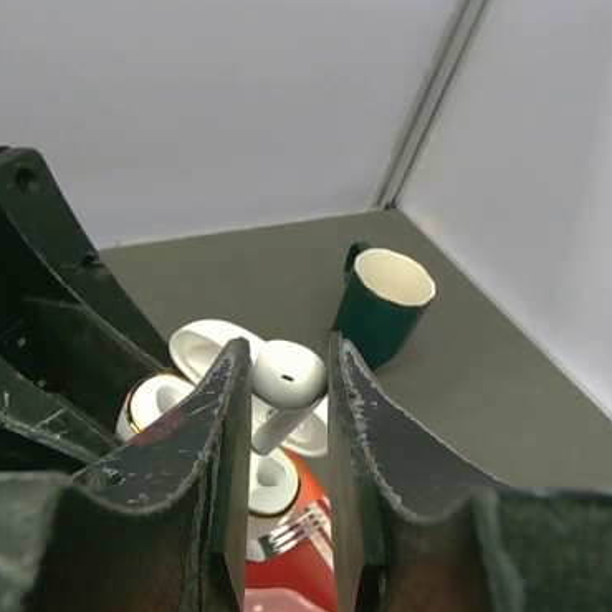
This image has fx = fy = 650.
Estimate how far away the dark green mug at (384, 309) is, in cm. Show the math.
Physical span ≈ 7.7 cm
Edge pixels: (346, 285), (413, 327)
Apparent span = √((413 − 346)² + (327 − 285)²) = 79 px
Distance = focal length × physical span / apparent span = 650 × 7.7 / 79 = 63.4 cm
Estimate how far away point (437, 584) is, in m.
0.031
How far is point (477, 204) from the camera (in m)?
0.899
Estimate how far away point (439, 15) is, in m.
0.832
